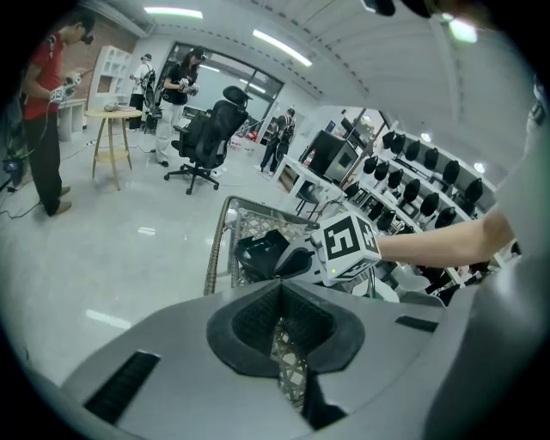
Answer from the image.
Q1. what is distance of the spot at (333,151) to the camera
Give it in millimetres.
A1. 1179 millimetres.

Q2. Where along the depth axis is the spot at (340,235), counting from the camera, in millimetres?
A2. 169 millimetres.

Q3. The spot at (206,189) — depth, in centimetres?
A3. 147.7 centimetres.

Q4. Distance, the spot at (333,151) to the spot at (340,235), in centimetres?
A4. 132.7 centimetres.

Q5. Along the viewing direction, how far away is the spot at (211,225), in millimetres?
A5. 1146 millimetres.

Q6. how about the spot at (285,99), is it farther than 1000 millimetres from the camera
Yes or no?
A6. Yes.

